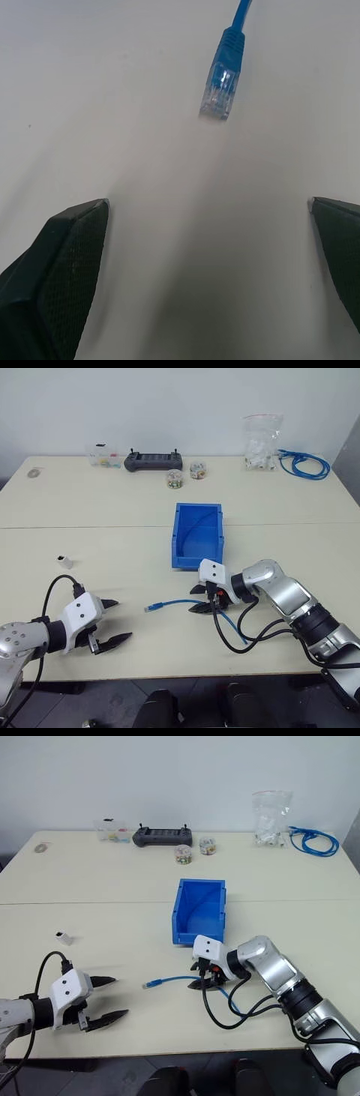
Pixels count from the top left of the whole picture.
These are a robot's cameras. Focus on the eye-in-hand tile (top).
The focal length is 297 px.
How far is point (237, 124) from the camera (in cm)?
11.5
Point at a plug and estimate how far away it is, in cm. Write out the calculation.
Pixel: (223, 79)
Edge pixels: (213, 117), (235, 29)
Span in the image = √((235 − 213)² + (117 − 29)²) = 91 px
Actual span ≈ 3.6 cm
Distance = focal length × actual span ÷ span in the image = 297 × 3.6 ÷ 91 = 11.7 cm
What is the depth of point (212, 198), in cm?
10.4
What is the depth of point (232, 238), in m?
0.098
